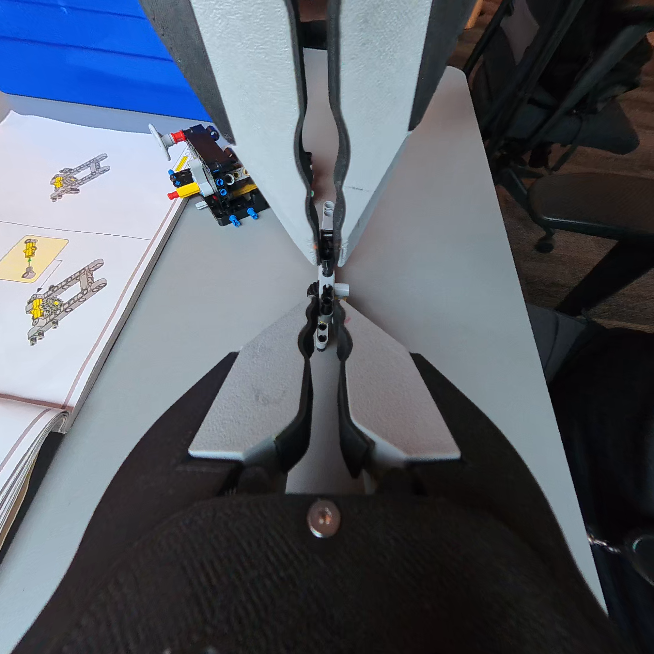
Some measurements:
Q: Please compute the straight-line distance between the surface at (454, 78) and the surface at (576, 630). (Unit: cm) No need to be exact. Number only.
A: 53
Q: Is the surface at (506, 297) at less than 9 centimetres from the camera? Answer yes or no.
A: no
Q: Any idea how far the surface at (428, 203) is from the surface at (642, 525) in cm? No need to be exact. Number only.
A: 27
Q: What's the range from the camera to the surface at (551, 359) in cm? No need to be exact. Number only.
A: 30
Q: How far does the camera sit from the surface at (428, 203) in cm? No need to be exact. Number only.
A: 26
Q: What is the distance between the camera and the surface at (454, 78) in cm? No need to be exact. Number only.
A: 38
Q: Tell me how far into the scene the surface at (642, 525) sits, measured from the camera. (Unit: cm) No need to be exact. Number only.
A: 17
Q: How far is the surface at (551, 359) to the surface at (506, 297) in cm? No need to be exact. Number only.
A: 15
